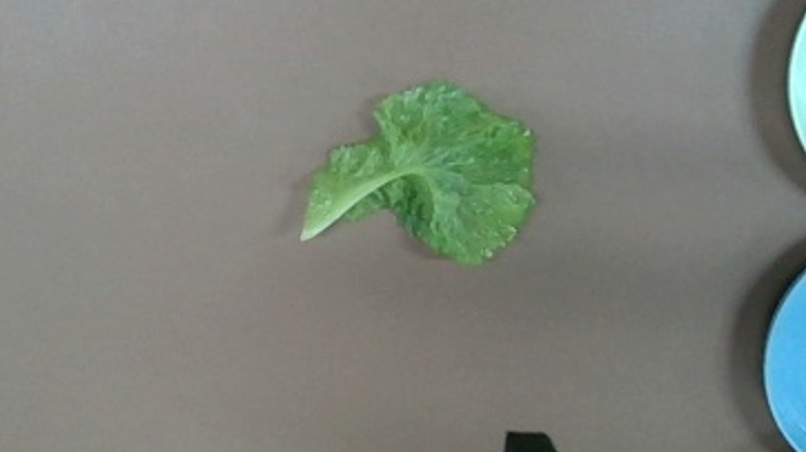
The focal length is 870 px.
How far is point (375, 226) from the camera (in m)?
0.623
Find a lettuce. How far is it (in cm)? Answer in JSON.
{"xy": [446, 163], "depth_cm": 59.9}
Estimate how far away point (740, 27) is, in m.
0.604
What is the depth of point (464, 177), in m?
0.601
